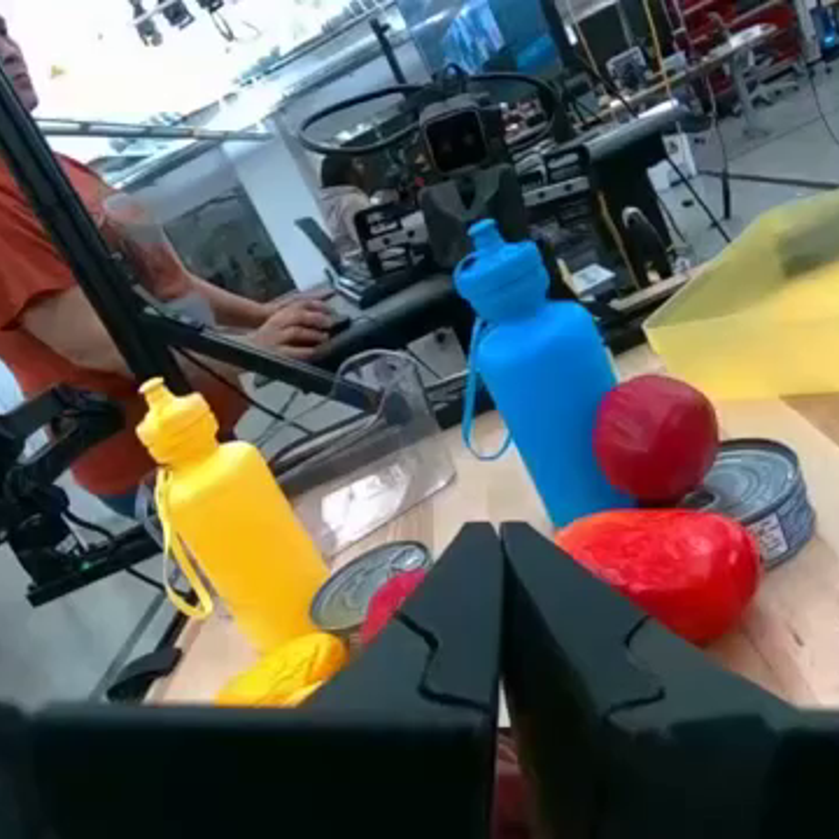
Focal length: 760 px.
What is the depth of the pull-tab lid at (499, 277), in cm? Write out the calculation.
Actual size ≈ 4.5 cm
Edges: (478, 313), (520, 242)
Apparent size = √((520 − 478)² + (313 − 242)²) = 82 px
Distance from the camera = focal length × actual size / apparent size = 760 × 4.5 / 82 = 41.7 cm
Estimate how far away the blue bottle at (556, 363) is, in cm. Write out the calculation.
Actual size ≈ 6.8 cm
Edges: (493, 395), (599, 342)
Apparent size = √((599 − 493)² + (395 − 342)²) = 119 px
Distance from the camera = focal length × actual size / apparent size = 760 × 6.8 / 119 = 43.4 cm
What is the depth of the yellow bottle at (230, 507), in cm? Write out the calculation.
Actual size ≈ 8.5 cm
Edges: (166, 545), (274, 481)
Apparent size = √((274 − 166)² + (545 − 481)²) = 126 px
Distance from the camera = focal length × actual size / apparent size = 760 × 8.5 / 126 = 51.3 cm
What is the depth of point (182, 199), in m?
5.275
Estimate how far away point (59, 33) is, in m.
4.874
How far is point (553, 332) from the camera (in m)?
0.425
